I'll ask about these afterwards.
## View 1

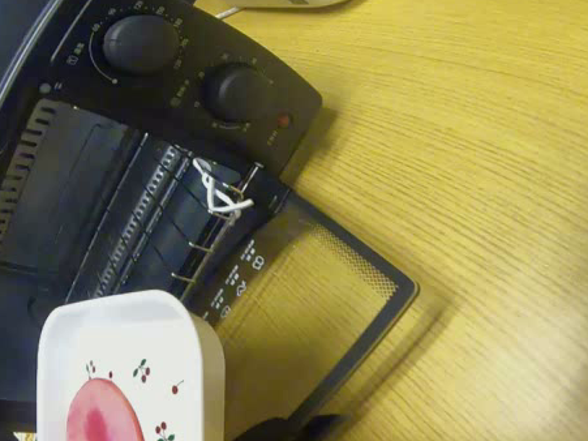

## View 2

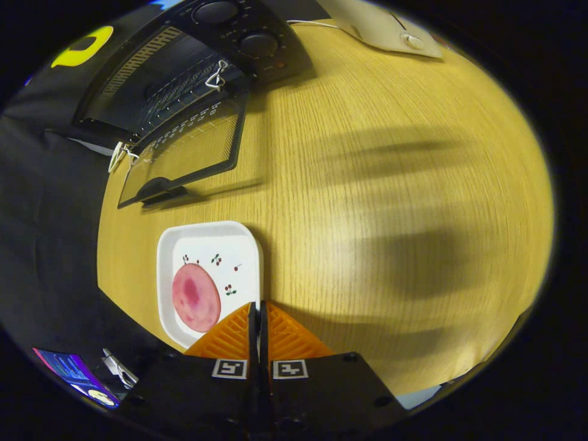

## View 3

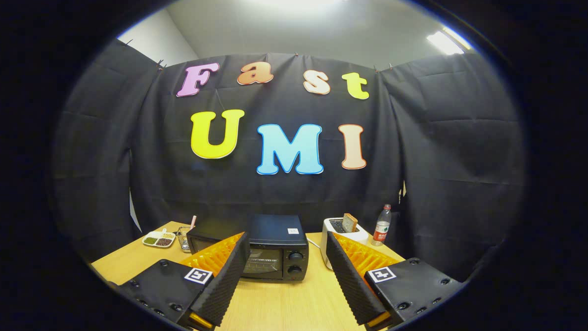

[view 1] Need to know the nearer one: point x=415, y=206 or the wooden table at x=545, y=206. The wooden table at x=545, y=206
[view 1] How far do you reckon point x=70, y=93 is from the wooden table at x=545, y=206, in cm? 22.8 cm
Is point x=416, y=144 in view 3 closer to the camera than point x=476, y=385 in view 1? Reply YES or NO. NO
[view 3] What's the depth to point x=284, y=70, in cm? 83.4 cm
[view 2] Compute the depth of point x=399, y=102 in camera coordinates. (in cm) 13.3 cm
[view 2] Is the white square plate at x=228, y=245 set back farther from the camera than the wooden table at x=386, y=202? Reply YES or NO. YES
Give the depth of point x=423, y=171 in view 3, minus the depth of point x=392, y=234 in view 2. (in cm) 45.9 cm
